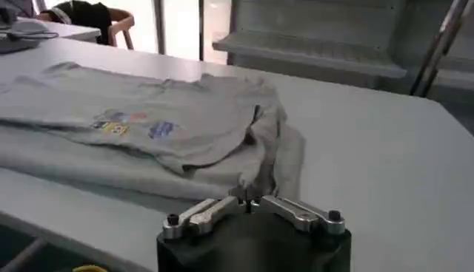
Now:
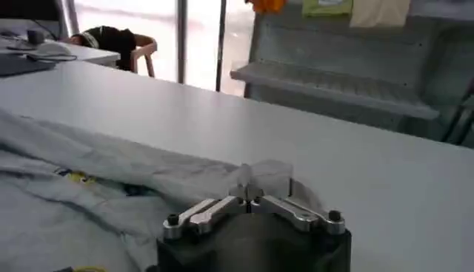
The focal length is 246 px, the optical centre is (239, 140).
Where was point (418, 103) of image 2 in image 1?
[389, 64]
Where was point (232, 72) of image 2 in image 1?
[214, 43]
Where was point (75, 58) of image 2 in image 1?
[57, 35]
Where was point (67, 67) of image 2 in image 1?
[52, 45]
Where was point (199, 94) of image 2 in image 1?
[184, 64]
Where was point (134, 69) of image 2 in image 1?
[113, 44]
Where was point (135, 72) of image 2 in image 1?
[114, 46]
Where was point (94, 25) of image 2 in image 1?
[63, 0]
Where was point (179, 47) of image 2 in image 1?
[157, 20]
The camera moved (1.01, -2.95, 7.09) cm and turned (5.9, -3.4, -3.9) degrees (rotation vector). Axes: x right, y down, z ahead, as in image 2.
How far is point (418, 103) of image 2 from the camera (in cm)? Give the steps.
In image 1: (389, 64)
Lens distortion: small
Without the rotation = (389, 64) rotated by (-5.9, 3.4, 3.9) degrees = (410, 99)
Parallax in x = 410 - 418 = -8 px, too small to triangulate
Depth: about 104.2 cm
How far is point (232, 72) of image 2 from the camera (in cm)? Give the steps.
In image 1: (214, 43)
Lens distortion: small
Without the rotation = (214, 43) rotated by (-5.9, 3.4, 3.9) degrees = (235, 71)
Parallax in x = 235 - 232 = 3 px, too small to triangulate
Depth: about 121.4 cm
